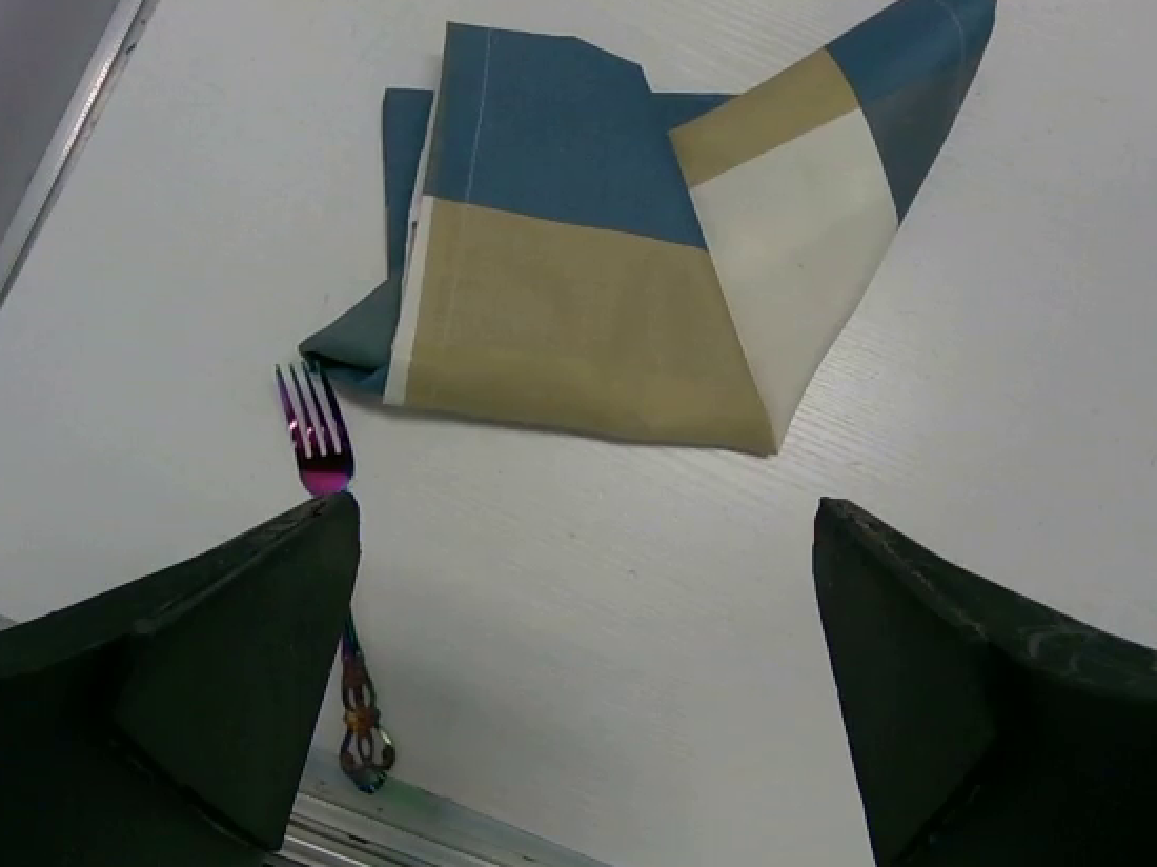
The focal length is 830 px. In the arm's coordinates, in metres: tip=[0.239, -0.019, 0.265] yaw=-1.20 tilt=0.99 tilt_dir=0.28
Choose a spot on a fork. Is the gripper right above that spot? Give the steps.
Fork: pixel (320, 440)
Where the gripper would land: (533, 509)
Gap right in the picture ≈ -0.102 m
Gap up in the picture ≈ 0.032 m
Picture right, in the arm's axes = (cos(yaw), sin(yaw)) = (cos(-1.20), sin(-1.20)) = (0.362, -0.932)
Picture up, in the arm's axes = (-sin(yaw), cos(yaw)) = (0.932, 0.362)
Move = gap right · picture right + gap up · picture up = -0.102 · (0.362, -0.932) + 0.032 · (0.932, 0.362) = (-0.007, 0.107) m
Goal = tip + move = (0.239, -0.019) + (-0.007, 0.107) = (0.232, 0.088) m
Distance to move = √((-0.007)² + 0.107²) = 0.107 m
Lined up (within 0.02 m)? 0.107 ≥ 0.02, so no
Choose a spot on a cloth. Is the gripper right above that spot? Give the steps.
Cloth: pixel (630, 261)
Where the gripper would land: (533, 509)
Gap right in the picture ≈ 0.041 m
Gap up in the picture ≈ 0.114 m
Picture right, in the arm's axes = (cos(yaw), sin(yaw)) = (cos(-1.20), sin(-1.20)) = (0.362, -0.932)
Picture up, in the arm's axes = (-sin(yaw), cos(yaw)) = (0.932, 0.362)
Move = gap right · picture right + gap up · picture up = 0.041 · (0.362, -0.932) + 0.114 · (0.932, 0.362) = (0.121, 0.003) m
Goal = tip + move = (0.239, -0.019) + (0.121, 0.003) = (0.360, -0.016) m
Distance to move = √(0.121² + 0.003²) = 0.121 m
Lined up (within 0.02 m)? 0.121 ≥ 0.02, so no
